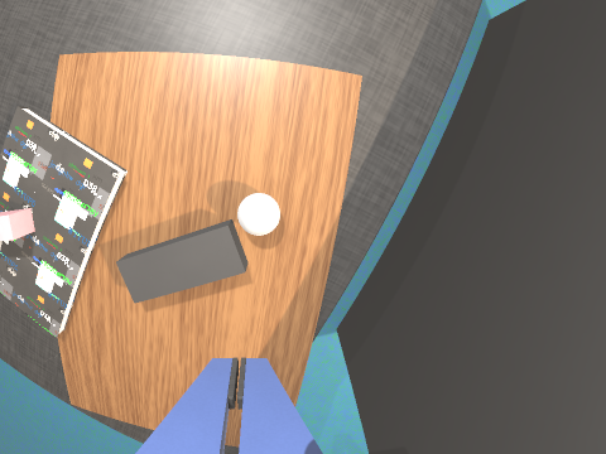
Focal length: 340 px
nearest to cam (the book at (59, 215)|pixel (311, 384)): The book at (59, 215).
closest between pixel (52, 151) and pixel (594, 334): Pixel (52, 151).
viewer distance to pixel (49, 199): 12 in.
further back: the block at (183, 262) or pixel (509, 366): Pixel (509, 366).
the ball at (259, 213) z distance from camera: 12 in.
